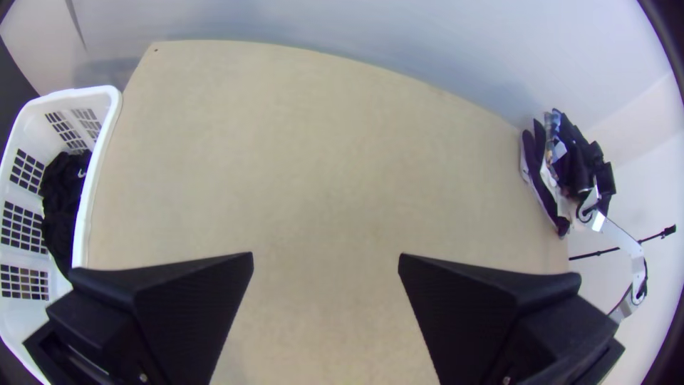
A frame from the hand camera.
### Find the depth of pixel [515, 200]. (in mm)
451 millimetres

### Are the camera and pixel [478, 176] separated by more than 290 millimetres? Return a boolean.
True

### Is pixel [340, 65] farther from the camera than pixel [238, 373], or is it the other way around?
Pixel [340, 65]

### Could you check which is nearer to the camera, pixel [268, 79] or pixel [279, 231]?
Pixel [279, 231]

### How far do you reckon pixel [472, 185] is from pixel [268, 79], in mm?
416 millimetres

### the depth at pixel [472, 185], in mm?
416 millimetres

### What's the spatial distance between pixel [515, 200] and pixel [279, 231], in mm?
528 millimetres

